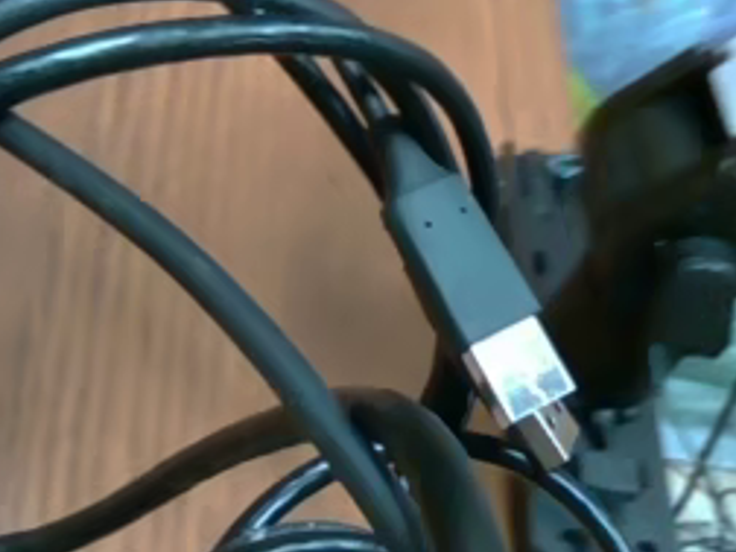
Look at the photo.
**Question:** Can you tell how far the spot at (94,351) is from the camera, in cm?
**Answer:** About 39.1 cm.

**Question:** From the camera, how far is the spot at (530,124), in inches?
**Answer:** I'd estimate 22.7 in.

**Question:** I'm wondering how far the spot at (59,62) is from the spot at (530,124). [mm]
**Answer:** roughly 487 mm

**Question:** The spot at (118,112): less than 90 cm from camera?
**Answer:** yep

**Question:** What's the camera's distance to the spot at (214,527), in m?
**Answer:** The depth is 0.357 m.

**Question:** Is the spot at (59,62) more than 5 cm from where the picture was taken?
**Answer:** yep

